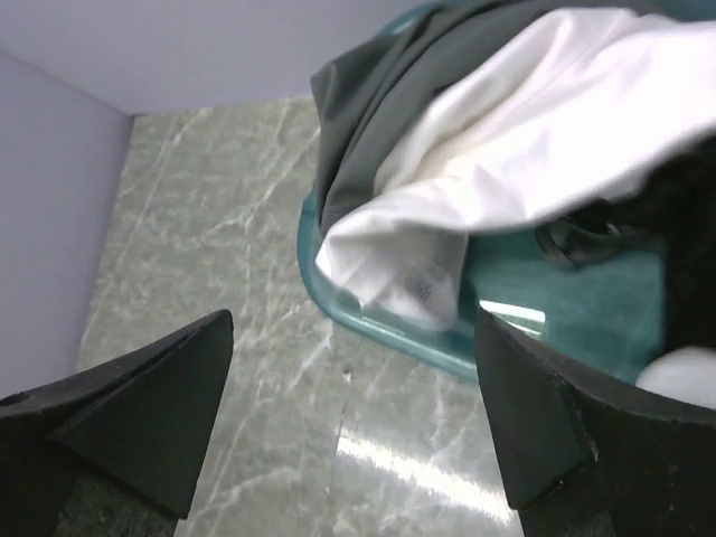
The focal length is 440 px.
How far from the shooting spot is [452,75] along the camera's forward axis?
263 millimetres

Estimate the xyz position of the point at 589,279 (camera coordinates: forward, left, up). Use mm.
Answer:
(309, -157, -9)

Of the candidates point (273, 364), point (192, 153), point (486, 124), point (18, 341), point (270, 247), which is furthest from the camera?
point (18, 341)

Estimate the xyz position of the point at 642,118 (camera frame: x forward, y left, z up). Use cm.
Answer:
(21.7, -13.7, 7.4)

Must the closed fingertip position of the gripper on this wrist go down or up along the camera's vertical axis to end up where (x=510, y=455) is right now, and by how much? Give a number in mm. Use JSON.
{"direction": "down", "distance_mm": 29}

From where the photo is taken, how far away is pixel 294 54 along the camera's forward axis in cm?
43.2

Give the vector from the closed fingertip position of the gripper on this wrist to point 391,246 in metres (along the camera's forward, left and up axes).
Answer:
(0.146, -0.021, 0.032)

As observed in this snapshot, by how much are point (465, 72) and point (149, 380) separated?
244 millimetres

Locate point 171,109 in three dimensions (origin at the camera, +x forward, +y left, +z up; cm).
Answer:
(64.9, 29.0, 23.4)

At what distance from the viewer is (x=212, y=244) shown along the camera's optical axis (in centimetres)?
54.4

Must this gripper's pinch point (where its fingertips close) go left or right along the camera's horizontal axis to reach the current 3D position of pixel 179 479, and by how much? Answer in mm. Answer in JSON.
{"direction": "left", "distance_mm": 41}

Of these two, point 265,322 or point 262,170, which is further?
point 262,170

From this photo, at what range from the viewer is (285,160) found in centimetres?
49.8

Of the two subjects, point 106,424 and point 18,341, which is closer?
point 106,424

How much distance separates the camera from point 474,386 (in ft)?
1.120

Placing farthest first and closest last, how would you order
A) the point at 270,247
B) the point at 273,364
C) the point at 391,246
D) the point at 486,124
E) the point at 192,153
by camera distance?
the point at 192,153 → the point at 270,247 → the point at 273,364 → the point at 391,246 → the point at 486,124

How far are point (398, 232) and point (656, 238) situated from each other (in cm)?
15.6

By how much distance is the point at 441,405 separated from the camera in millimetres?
353

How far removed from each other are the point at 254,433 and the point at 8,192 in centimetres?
51.4

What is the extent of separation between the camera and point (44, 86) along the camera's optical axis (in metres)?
0.645

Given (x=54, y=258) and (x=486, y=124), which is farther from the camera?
(x=54, y=258)

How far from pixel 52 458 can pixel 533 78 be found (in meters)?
0.266

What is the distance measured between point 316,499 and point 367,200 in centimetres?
28.2

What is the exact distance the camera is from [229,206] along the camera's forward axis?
0.538 metres

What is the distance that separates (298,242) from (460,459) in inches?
8.30

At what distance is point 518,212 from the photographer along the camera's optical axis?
0.251 metres

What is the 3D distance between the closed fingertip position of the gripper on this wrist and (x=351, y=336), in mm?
265
